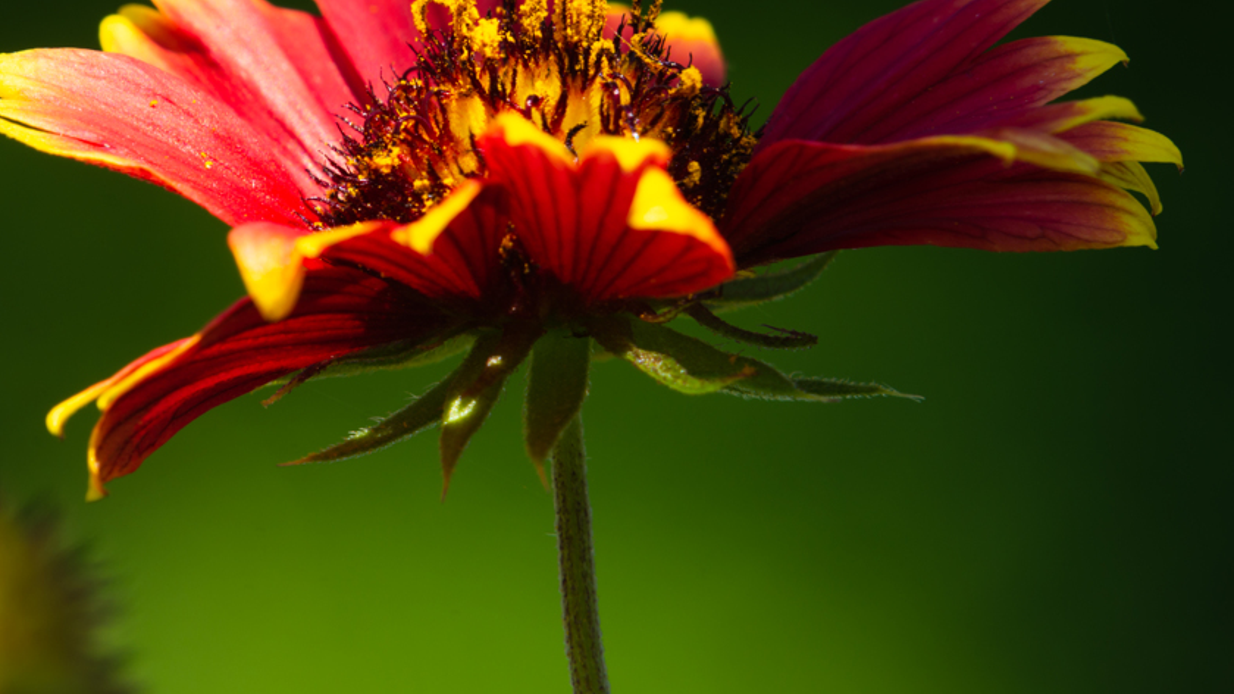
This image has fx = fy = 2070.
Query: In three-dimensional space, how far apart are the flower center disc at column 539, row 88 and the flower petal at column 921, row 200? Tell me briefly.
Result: 23mm
